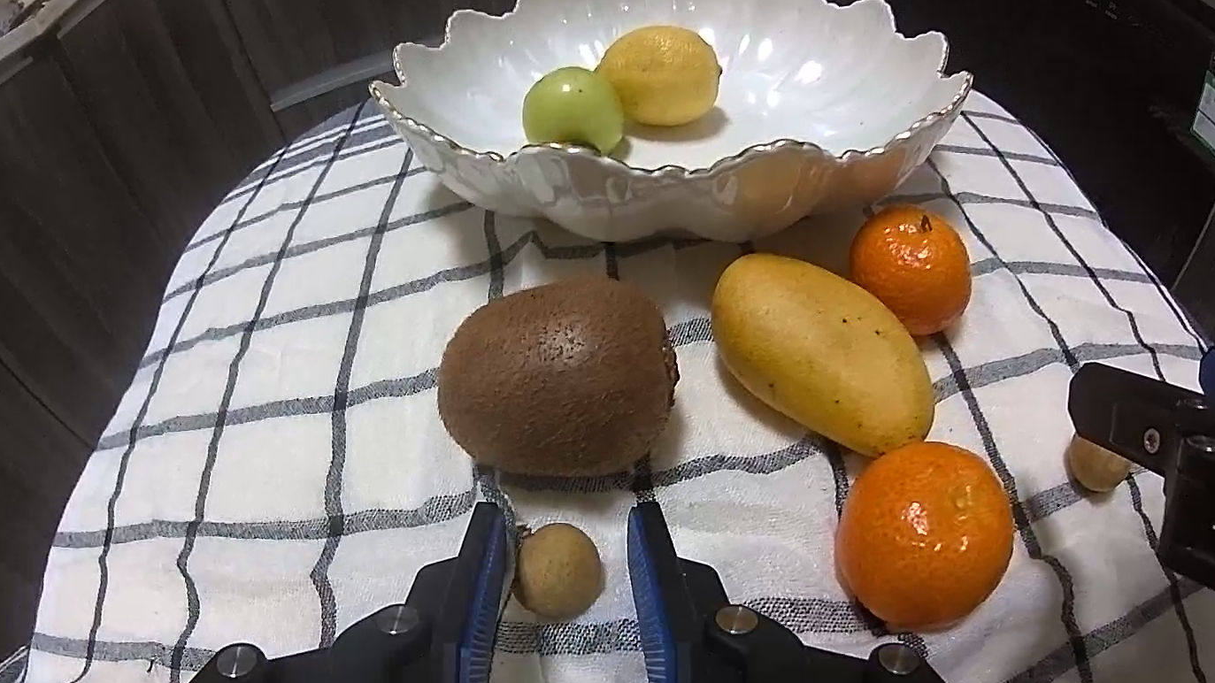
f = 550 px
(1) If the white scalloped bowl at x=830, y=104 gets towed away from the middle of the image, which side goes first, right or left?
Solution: right
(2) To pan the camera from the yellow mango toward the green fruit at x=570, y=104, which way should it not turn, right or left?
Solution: right
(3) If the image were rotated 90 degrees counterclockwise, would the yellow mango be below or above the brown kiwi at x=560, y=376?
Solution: above
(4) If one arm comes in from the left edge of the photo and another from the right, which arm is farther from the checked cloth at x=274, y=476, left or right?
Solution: right
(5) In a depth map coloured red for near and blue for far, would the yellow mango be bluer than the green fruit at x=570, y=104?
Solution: no
